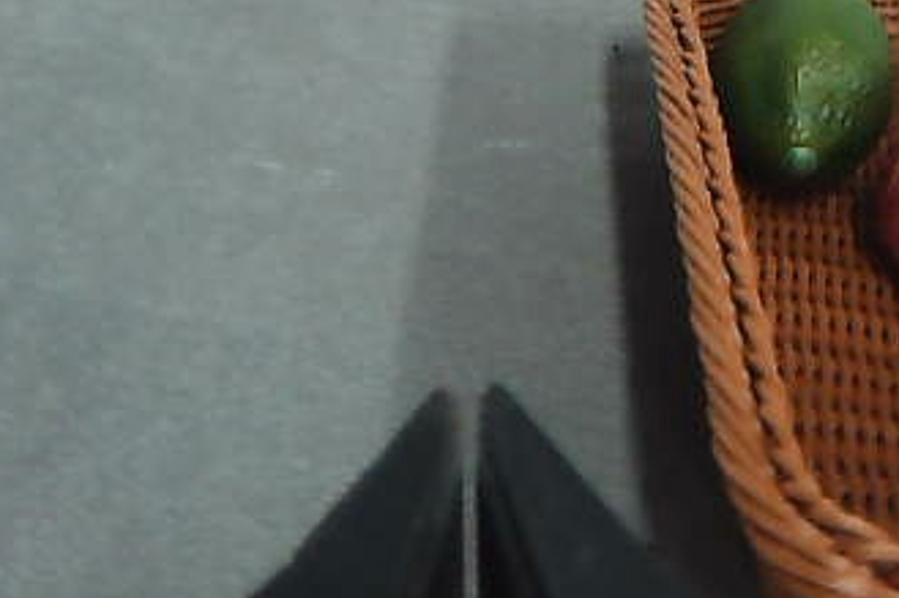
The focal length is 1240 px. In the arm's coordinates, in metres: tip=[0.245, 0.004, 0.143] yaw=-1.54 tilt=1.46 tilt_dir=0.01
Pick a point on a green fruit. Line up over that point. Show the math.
Green fruit: at (804, 77)
Spot straight below the gripper: below the image
Offset right in the image ≈ 0.110 m
Offset up in the image ≈ 0.241 m
Image right, in the arm's axes = (cos(yaw), sin(yaw)) = (cos(-1.54), sin(-1.54)) = (0.031, -1.000)
Image up, in the arm's axes = (-sin(yaw), cos(yaw)) = (1.000, 0.031)
Move = offset right * image right + offset up * image up = 0.110 * (0.031, -1.000) + 0.241 * (1.000, 0.031) = (0.244, -0.103) m
Target = tip + move = (0.245, 0.004) + (0.244, -0.103) = (0.489, -0.099) m
Length of the move = sqrt(0.244^2 + (-0.103)^2) = 0.265 m
Lined up before the move (within 0.02 m)? 0.265 >= 0.02, so no
